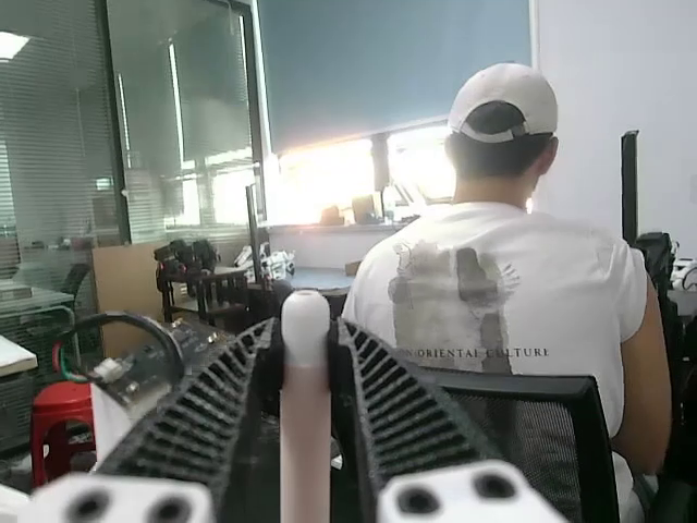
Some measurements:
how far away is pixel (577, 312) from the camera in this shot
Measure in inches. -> 26.3 inches
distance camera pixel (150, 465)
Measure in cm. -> 8.2 centimetres
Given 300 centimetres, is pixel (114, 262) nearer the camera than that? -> yes
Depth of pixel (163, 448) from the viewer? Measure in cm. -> 8.6 centimetres
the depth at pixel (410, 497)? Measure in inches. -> 3.0 inches
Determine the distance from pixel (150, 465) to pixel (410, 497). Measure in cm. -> 4.3 centimetres
